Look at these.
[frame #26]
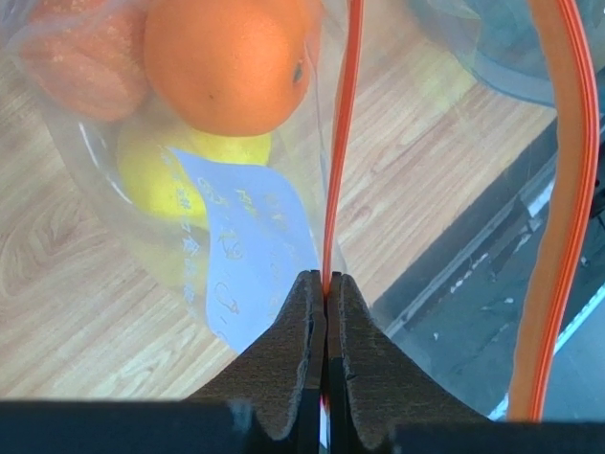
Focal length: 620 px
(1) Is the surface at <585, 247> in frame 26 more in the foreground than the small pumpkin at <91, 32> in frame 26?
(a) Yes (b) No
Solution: (b) No
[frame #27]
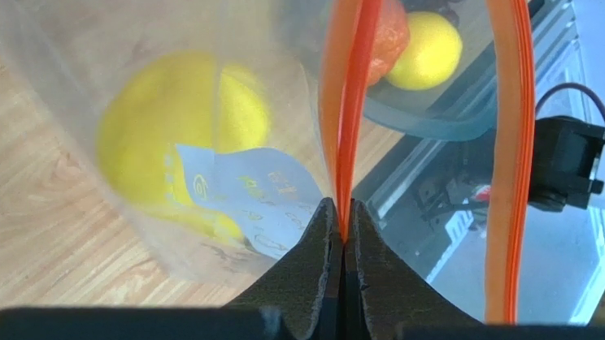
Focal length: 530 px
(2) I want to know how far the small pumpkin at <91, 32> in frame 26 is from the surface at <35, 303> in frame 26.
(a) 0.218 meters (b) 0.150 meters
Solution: (b) 0.150 meters
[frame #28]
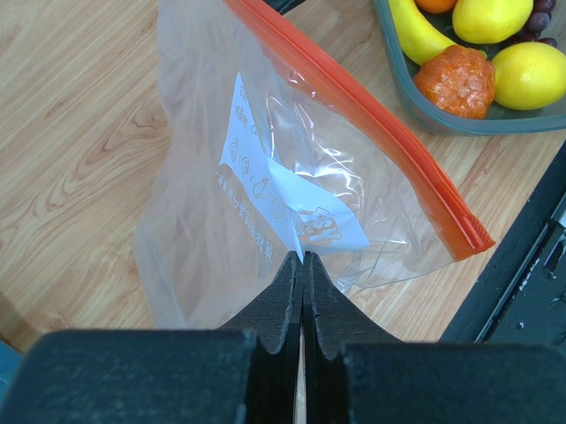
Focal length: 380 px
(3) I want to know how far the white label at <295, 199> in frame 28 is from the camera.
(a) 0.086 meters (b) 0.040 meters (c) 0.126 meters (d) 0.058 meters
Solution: (c) 0.126 meters
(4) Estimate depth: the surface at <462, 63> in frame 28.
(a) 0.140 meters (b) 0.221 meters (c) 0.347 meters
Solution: (c) 0.347 meters
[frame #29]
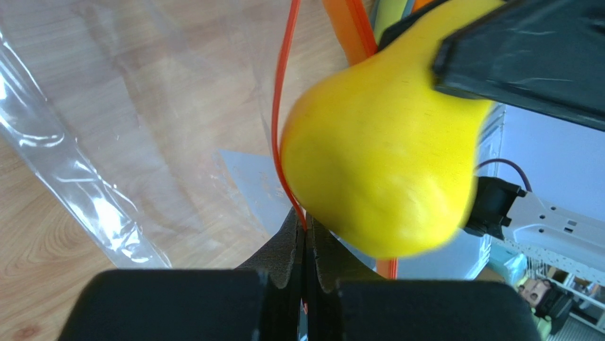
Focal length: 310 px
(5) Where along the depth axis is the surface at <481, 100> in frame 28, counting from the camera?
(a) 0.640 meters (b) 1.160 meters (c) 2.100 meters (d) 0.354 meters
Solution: (d) 0.354 meters
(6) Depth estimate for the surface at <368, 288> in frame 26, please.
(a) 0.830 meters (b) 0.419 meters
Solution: (b) 0.419 meters
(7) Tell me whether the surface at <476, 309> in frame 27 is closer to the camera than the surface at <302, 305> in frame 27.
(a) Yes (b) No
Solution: (b) No
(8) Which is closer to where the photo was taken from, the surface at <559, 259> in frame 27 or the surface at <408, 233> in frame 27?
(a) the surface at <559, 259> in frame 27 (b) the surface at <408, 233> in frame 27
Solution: (b) the surface at <408, 233> in frame 27
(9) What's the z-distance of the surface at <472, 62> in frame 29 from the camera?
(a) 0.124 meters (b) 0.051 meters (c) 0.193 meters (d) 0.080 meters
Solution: (d) 0.080 meters
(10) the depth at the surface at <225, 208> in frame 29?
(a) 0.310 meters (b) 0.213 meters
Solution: (a) 0.310 meters
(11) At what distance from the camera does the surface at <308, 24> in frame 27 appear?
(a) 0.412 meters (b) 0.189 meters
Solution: (a) 0.412 meters
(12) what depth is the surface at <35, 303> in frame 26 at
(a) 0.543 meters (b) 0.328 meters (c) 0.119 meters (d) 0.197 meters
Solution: (b) 0.328 meters
